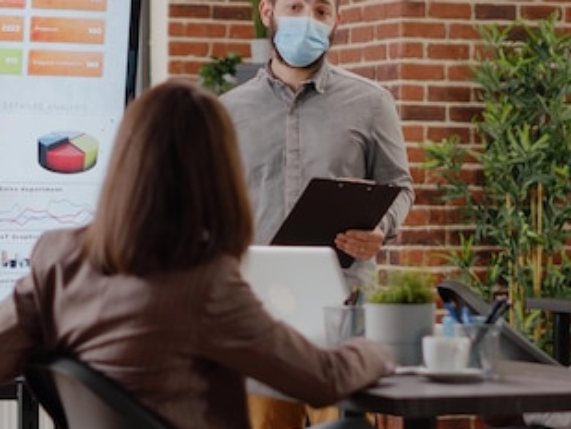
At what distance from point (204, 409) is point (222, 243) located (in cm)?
25

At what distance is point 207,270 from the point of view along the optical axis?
8.45 ft

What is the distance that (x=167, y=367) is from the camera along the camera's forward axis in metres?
2.58

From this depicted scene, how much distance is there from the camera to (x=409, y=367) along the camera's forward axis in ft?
9.82

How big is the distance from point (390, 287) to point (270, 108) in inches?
56.6

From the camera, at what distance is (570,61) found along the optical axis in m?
6.89

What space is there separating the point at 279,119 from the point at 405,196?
0.38 meters

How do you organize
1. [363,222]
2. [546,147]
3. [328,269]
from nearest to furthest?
[328,269] → [363,222] → [546,147]

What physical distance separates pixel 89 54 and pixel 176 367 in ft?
7.28

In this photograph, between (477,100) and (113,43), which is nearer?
(113,43)

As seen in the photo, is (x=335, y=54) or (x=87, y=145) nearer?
(x=87, y=145)

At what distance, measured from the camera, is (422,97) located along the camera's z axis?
6867 millimetres

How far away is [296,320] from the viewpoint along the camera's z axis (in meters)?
3.21

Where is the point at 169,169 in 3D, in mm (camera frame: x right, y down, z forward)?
(-171, -66, 2582)

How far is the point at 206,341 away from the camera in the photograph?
257cm

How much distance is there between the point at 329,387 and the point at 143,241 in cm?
36

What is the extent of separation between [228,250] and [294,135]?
178 centimetres

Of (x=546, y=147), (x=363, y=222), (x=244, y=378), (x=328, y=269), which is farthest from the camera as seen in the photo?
(x=546, y=147)

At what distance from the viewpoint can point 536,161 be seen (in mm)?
6763

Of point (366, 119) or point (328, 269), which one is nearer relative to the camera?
point (328, 269)

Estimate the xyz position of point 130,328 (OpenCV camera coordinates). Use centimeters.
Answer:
(-23, 17, 258)

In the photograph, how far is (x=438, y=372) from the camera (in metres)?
2.83

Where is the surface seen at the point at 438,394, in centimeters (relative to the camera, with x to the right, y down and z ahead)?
(23, 27, 262)
